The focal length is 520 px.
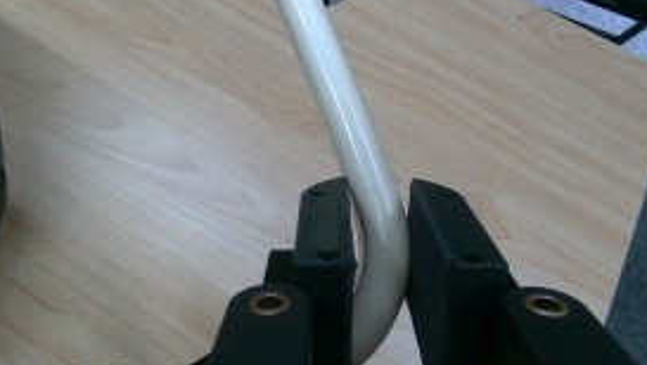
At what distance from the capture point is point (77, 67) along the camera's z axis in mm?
299

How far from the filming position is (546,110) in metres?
0.327

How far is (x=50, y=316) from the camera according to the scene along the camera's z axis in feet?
0.751

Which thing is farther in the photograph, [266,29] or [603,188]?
[266,29]

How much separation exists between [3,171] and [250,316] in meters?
0.195

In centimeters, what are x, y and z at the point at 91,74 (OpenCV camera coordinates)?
(-13.3, -6.2, 29.8)

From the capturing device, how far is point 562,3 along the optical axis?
121.8cm

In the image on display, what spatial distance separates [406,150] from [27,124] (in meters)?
0.208

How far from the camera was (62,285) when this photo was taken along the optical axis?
23.6 cm

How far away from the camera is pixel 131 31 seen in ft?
1.039

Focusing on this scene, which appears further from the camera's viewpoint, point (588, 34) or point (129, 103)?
point (588, 34)

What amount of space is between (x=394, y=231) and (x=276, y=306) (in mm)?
31

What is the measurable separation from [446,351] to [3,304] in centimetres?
22.4

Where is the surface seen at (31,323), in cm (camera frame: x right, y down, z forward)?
(-13.0, 6.3, 22.7)

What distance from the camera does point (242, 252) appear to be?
0.255m

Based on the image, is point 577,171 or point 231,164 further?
point 577,171

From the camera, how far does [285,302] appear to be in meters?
0.072

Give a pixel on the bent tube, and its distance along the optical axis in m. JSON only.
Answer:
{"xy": [323, 60], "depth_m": 0.098}
